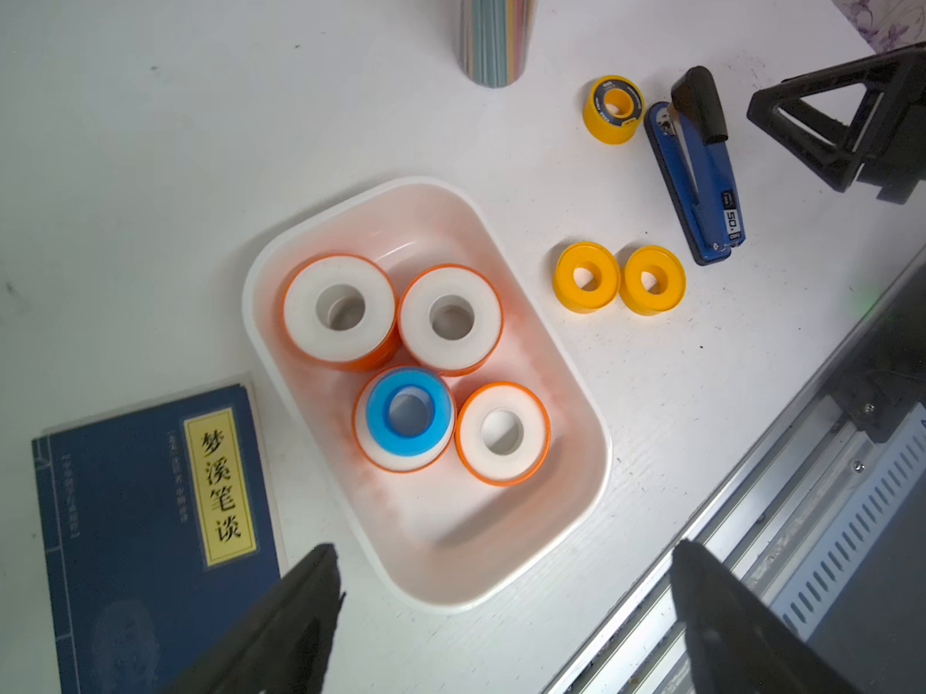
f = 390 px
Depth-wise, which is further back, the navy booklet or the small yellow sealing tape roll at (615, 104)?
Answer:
The small yellow sealing tape roll.
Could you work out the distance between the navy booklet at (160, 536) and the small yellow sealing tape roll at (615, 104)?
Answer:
19.0 inches.
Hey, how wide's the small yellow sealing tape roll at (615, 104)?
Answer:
2.1 inches.
